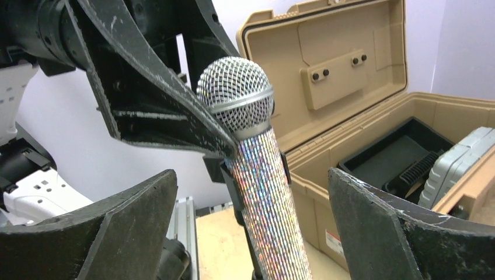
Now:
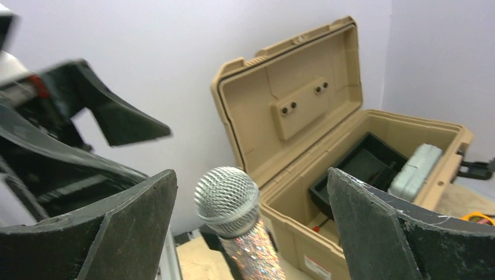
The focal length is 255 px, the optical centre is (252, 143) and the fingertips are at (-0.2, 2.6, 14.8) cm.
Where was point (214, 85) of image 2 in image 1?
[240, 33]
